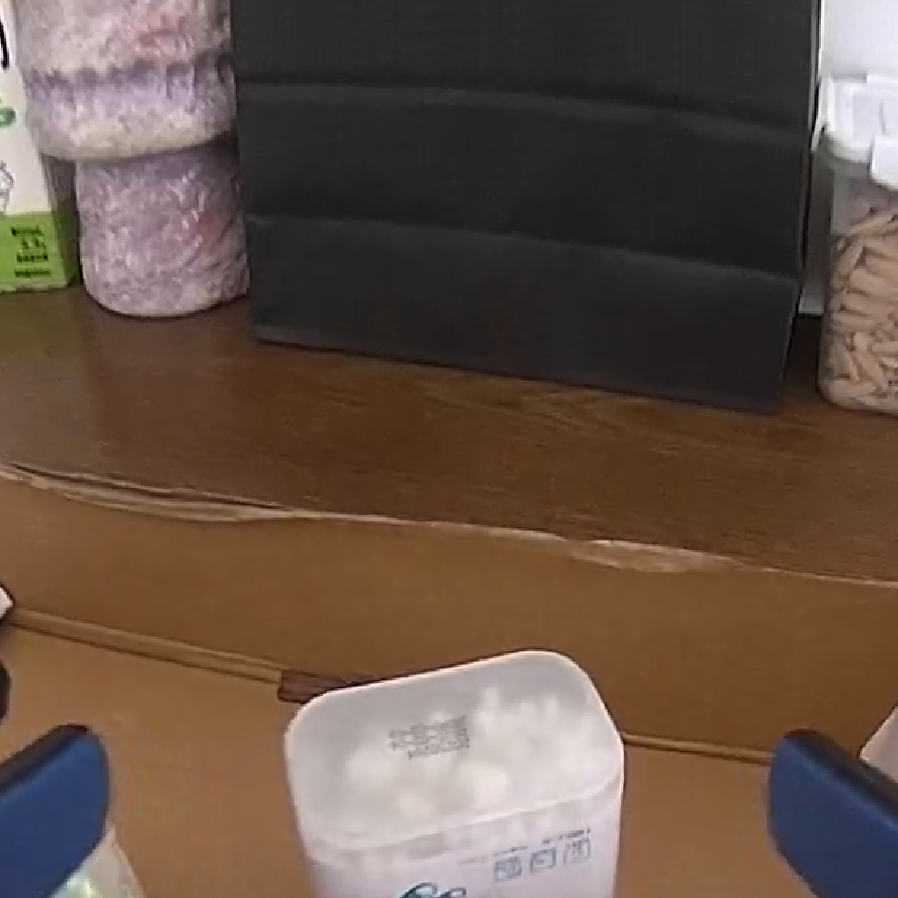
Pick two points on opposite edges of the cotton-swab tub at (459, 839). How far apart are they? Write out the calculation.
True span ≈ 6.0 cm
Opposite edges: (310, 880), (621, 813)
Span in the image = √((621 − 310)² + (880 − 813)²) = 318 px
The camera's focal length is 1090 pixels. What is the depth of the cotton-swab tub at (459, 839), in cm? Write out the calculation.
Distance = focal length × true span ÷ span in the image = 1090 × 6.0 ÷ 318 = 20.6 cm
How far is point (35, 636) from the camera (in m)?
0.346
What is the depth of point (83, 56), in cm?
45.5
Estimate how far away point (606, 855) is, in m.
0.205
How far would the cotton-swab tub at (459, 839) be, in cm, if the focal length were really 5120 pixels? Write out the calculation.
Distance = focal length × true span ÷ span in the image = 5120 × 6.0 ÷ 318 = 96.6 cm
